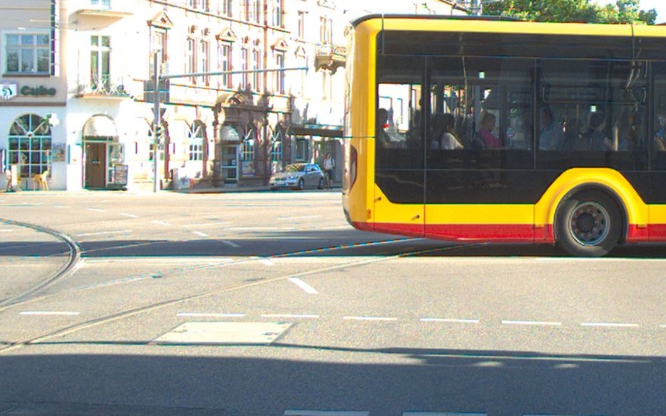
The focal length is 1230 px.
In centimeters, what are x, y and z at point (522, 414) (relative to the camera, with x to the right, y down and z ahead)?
(110, 115, 713)

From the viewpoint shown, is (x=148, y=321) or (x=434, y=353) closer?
(x=434, y=353)

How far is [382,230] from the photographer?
16872 millimetres

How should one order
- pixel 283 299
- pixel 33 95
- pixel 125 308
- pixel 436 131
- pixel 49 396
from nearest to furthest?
1. pixel 49 396
2. pixel 125 308
3. pixel 283 299
4. pixel 436 131
5. pixel 33 95

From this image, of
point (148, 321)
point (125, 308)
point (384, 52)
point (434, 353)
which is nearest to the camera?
point (434, 353)

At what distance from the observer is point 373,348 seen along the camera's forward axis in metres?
9.20

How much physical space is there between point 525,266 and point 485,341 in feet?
19.2

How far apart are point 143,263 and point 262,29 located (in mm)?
58550

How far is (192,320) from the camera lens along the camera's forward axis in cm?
1063

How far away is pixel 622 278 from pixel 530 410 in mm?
7260

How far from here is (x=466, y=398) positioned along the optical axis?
7.48m

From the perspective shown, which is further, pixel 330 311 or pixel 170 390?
pixel 330 311

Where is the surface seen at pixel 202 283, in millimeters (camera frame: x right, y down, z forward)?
(-1379, 768, 13506)

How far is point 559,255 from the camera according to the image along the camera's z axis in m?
17.0

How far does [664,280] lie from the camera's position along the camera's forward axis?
46.0 ft

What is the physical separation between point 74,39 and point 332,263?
45380 mm

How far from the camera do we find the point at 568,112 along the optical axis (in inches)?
680

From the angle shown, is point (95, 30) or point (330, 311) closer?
point (330, 311)

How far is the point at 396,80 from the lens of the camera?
18846mm

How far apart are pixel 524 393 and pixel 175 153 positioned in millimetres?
57566

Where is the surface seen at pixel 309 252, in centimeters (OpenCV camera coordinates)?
(-31, 57, 1708)

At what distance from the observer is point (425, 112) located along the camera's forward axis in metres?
16.8

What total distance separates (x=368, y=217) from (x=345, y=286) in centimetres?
375
